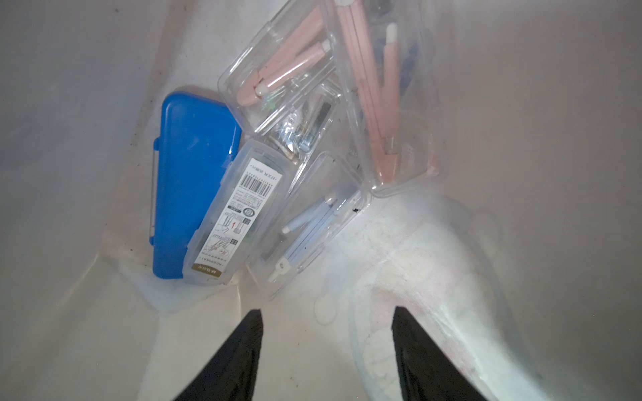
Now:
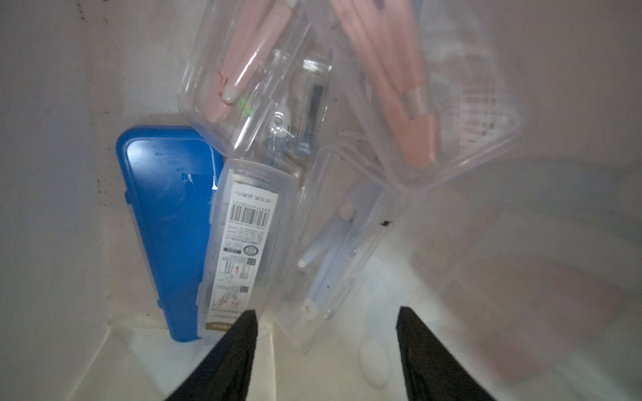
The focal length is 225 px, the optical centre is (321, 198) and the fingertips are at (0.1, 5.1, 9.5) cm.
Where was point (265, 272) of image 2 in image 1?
[254, 232]
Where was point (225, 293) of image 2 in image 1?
[218, 242]
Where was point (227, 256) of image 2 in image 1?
[229, 213]
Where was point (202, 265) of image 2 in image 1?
[203, 215]
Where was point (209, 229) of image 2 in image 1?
[218, 188]
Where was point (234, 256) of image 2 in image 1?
[234, 213]
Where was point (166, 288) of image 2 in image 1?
[164, 227]
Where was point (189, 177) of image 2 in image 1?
[211, 142]
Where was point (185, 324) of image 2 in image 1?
[171, 263]
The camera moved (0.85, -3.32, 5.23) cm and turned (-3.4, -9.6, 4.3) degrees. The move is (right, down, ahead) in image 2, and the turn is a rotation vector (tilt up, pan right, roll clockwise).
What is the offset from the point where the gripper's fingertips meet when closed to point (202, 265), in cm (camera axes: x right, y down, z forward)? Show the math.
In image 1: (203, 215)
Lens distortion: small
Without the rotation = (203, 215) rotated by (3.4, 9.6, -4.3) degrees = (249, 208)
Parallax in y = 208 − 265 = -57 px
Pixels from centre = 208 − 198 = 10 px
Depth = (focal length × move down − pixels from centre × move ahead) / parallax = (225 × (-3.32) − 10 × 5.23) / (-57) = (-747 − 52.3) / (-57) = -799.3 / (-57) = 14.0 cm
Right of the camera ≈ -7.4 cm
Down from the camera ≈ 3.9 cm
Offset = (right, down, depth) − fingertips = (-7.4, 3.9, 14.0) − (0.1, 5.1, 9.5) = (-7.5, -1.2, 4.5) cm
Between the fingers? no
